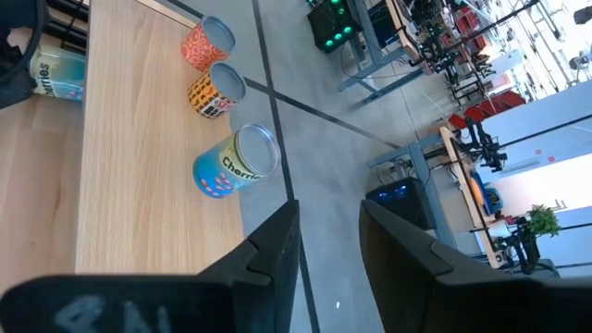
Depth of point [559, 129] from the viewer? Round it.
4.1 meters.
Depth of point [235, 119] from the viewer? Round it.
2.0 meters.
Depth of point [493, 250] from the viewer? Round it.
2.5 meters.
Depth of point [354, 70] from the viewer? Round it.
3.7 meters.
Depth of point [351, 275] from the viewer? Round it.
2.3 meters.
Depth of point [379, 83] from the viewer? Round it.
3.9 meters.
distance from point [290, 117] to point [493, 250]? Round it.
2.0 meters.
